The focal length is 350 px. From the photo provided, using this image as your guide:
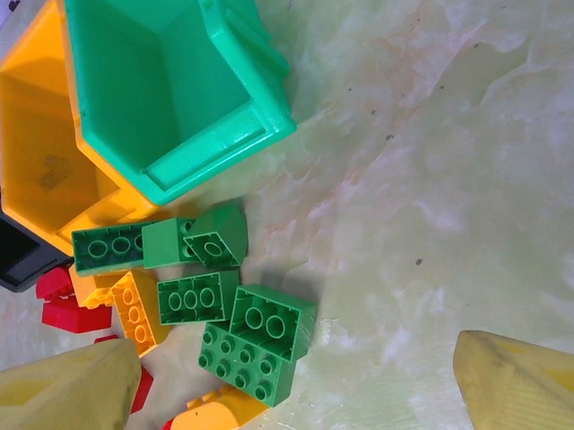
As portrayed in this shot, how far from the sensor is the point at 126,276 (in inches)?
11.03

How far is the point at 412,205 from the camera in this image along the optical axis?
0.191 meters

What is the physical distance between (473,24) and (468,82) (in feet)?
0.103

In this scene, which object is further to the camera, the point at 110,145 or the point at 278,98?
the point at 110,145

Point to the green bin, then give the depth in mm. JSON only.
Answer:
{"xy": [223, 148], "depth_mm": 218}

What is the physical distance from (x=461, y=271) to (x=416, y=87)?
0.103m

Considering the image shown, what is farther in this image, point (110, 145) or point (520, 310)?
point (110, 145)

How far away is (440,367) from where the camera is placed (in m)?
0.177

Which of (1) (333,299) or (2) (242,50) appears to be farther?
(1) (333,299)

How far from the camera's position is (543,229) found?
0.523 feet

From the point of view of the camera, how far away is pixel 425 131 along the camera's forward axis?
190 millimetres

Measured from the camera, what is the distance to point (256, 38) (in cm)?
19.6

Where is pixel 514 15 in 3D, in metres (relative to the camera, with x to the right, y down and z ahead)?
(0.112, -0.100, 0.172)

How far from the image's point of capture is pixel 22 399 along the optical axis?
0.069 metres

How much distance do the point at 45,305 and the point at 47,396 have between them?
0.331m

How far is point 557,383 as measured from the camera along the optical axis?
0.065m

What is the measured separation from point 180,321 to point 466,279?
0.185 m

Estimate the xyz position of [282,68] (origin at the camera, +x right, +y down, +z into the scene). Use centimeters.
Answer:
(-0.5, -9.6, 22.7)
